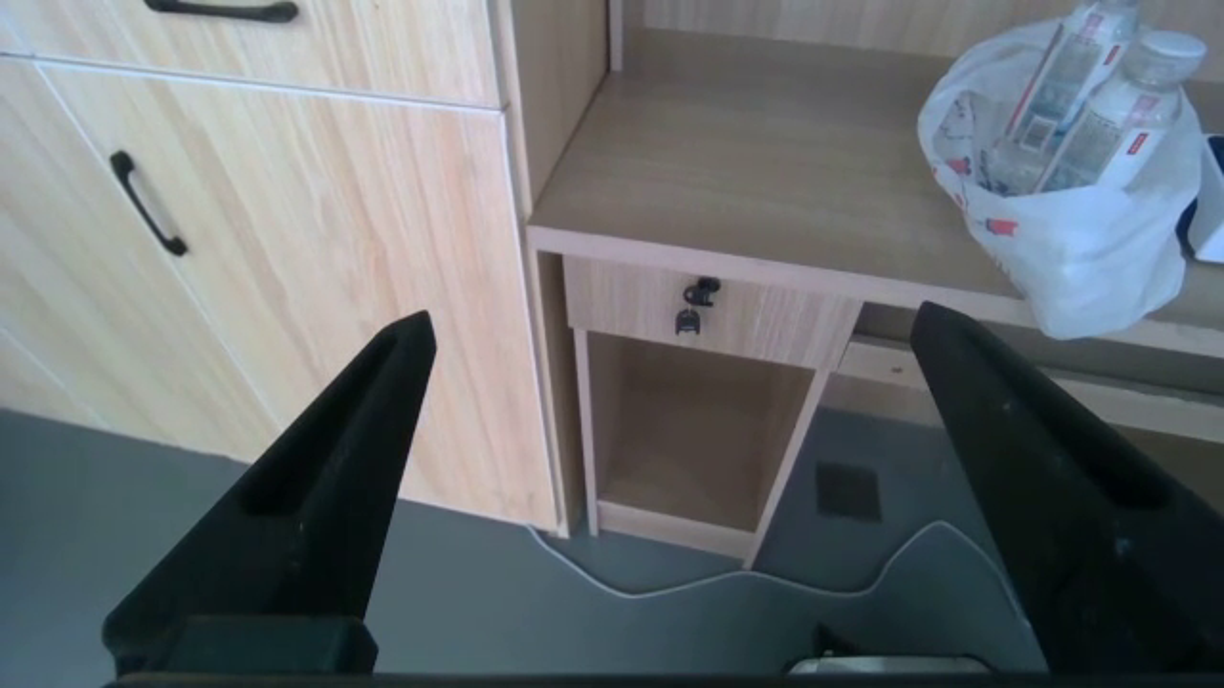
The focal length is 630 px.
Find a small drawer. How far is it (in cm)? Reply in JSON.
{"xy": [767, 323], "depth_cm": 57.2}
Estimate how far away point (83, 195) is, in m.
0.651
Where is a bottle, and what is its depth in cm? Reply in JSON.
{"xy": [1133, 107], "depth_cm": 39.8}
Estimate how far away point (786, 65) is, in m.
0.719
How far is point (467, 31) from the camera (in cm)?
42.9
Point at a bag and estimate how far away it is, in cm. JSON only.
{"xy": [1081, 241], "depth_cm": 42.3}
